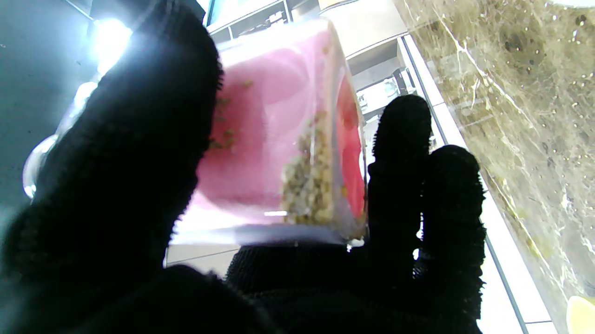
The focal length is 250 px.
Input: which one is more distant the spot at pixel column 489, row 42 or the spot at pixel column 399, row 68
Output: The spot at pixel column 399, row 68
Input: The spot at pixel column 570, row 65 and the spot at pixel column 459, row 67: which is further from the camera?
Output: The spot at pixel column 459, row 67
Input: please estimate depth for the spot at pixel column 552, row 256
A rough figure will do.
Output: 32cm
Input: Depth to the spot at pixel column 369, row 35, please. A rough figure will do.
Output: 84cm
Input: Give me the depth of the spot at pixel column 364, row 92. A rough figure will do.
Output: 78cm
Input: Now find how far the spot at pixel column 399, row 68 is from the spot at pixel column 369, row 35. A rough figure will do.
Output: 16cm
